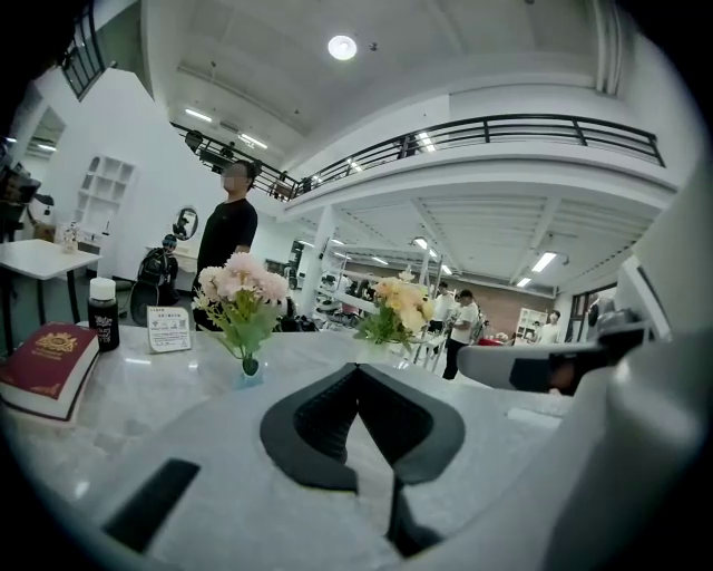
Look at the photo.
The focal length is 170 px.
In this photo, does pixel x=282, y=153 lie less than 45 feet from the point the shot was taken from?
yes
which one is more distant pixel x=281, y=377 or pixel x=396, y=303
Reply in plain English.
Pixel x=281, y=377 is further.
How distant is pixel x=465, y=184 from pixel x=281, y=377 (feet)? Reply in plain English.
The distance is about 7.4 feet.
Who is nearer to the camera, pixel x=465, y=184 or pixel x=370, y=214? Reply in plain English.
It's pixel x=465, y=184.
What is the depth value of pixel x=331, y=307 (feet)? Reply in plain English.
9.5 feet from the camera.
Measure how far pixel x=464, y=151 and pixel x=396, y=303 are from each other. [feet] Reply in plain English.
Around 7.1 feet.
